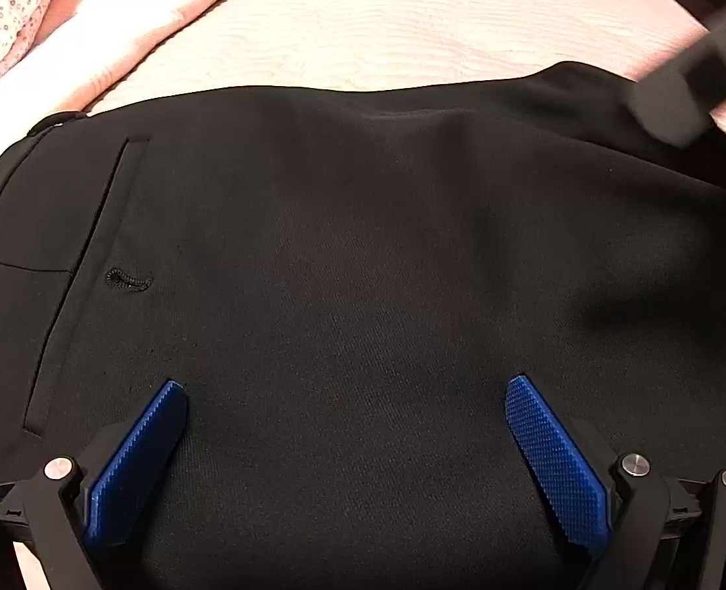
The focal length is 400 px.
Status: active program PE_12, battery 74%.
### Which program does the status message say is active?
PE_12

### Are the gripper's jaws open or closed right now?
Open

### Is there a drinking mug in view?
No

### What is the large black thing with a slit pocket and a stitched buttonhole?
It is a black garment that looks like a pair of pants.

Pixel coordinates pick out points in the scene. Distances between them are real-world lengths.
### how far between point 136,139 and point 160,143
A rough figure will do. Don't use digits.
Fifteen millimetres

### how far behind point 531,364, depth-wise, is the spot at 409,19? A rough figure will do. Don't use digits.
Two hundred millimetres

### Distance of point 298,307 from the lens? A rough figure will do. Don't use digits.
One hundred twenty-five millimetres

